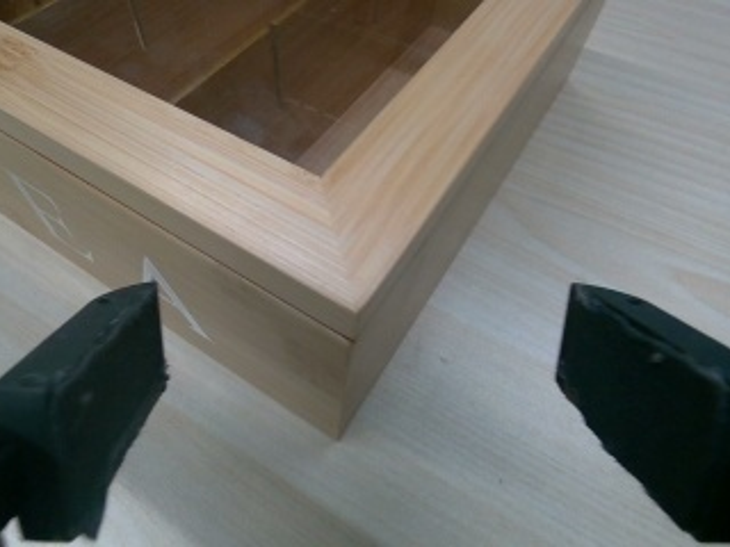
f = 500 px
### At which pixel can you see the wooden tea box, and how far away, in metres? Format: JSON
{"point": [293, 215], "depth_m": 0.099}

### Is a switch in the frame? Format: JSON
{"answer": false}

